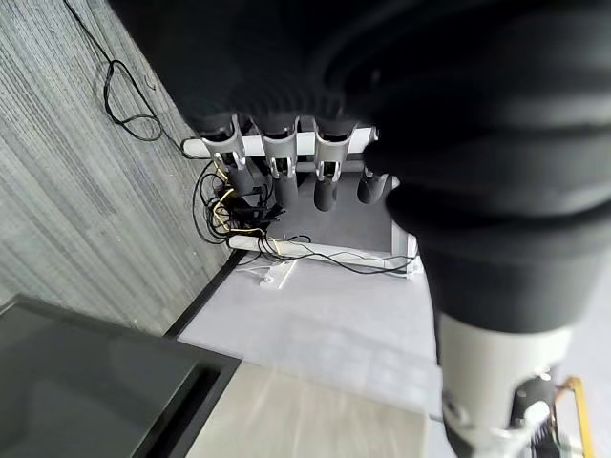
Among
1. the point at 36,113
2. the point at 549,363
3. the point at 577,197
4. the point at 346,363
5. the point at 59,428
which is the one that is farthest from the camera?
the point at 346,363

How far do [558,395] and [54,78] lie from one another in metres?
1.18

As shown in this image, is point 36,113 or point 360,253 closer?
point 36,113

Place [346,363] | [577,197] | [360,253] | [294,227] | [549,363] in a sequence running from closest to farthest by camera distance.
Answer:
[577,197], [549,363], [346,363], [360,253], [294,227]

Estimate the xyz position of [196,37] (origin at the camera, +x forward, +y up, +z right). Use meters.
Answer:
(0.057, 0.040, -0.022)

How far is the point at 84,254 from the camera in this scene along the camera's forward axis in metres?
0.67

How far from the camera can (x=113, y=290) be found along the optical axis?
2.449ft

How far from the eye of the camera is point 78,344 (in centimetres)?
34.6

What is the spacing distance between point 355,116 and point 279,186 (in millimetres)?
117

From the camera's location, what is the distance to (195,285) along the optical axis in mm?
996

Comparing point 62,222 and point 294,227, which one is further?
point 294,227

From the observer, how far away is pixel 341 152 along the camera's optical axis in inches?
5.76

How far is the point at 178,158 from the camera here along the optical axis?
0.86 meters

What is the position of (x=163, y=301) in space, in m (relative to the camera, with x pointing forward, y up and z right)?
(0.891, -0.162, -0.439)

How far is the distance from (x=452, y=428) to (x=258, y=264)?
3.160ft

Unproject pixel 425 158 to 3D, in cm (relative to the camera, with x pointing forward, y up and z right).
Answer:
(5.3, 1.6, 2.0)

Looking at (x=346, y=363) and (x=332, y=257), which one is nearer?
(x=346, y=363)

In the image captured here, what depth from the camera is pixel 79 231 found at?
654 millimetres

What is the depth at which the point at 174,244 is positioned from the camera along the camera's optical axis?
892 mm

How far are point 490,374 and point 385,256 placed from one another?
0.87 m

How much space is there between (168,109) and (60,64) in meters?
0.26

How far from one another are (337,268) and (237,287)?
0.34 meters

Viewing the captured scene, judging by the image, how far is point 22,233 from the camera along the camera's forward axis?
56.1 cm
